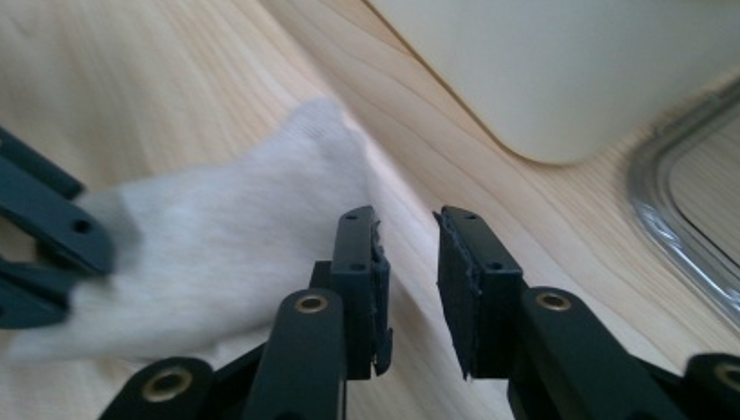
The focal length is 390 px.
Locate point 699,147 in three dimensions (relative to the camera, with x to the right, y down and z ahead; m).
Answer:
(0.131, -0.025, 0.154)

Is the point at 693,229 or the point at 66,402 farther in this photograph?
the point at 693,229

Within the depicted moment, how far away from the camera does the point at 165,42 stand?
0.549 ft

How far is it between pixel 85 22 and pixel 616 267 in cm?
23.2

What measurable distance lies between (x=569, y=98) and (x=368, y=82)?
79 mm

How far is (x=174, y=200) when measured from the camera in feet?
0.305

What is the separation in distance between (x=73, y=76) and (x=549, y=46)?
0.570 feet

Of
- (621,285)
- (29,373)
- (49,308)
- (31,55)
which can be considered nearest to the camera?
(49,308)

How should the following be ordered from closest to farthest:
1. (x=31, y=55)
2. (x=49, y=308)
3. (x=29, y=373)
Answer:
(x=49, y=308)
(x=29, y=373)
(x=31, y=55)

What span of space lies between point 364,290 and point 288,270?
0.106 ft

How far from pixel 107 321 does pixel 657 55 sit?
14.1 centimetres

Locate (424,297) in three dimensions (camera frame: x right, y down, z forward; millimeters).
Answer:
(17, 28, 123)

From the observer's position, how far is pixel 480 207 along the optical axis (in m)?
0.139

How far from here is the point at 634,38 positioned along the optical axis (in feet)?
0.302

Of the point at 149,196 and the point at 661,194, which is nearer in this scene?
the point at 149,196

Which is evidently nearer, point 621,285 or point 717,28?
point 717,28

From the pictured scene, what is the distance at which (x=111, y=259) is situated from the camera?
0.083 m

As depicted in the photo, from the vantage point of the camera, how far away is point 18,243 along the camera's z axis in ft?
0.404

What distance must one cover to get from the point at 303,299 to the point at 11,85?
0.167 meters

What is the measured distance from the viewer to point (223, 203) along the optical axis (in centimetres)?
9.3

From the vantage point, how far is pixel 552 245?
134 mm

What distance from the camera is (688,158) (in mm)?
151

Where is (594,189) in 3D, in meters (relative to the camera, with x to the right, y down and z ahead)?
(0.084, -0.008, 0.145)
